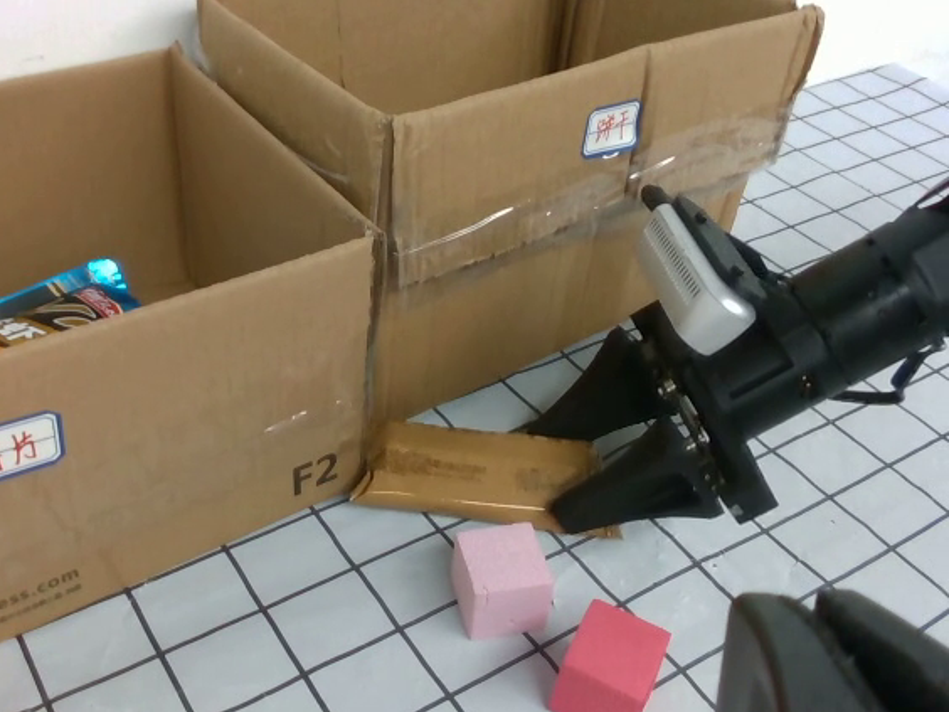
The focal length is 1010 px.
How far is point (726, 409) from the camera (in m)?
0.434
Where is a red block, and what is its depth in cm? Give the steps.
Location: (609, 667)
Edge pixels: (567, 652), (649, 690)
Span in pixels = √((649 - 567)² + (690 - 652)²) = 90 px
Actual span ≈ 3.4 cm
Distance = focal length × actual span / span in pixels = 1010 × 3.4 / 90 = 38.2 cm
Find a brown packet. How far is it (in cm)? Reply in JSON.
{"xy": [487, 477], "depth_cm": 51.0}
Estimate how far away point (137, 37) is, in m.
0.538
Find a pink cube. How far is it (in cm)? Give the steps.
Location: (502, 578)
Edge pixels: (494, 528), (512, 634)
Span in pixels = √((512 - 494)² + (634 - 528)²) = 108 px
Actual span ≈ 4.7 cm
Distance = focal length × actual span / span in pixels = 1010 × 4.7 / 108 = 44.0 cm
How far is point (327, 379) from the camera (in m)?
0.451
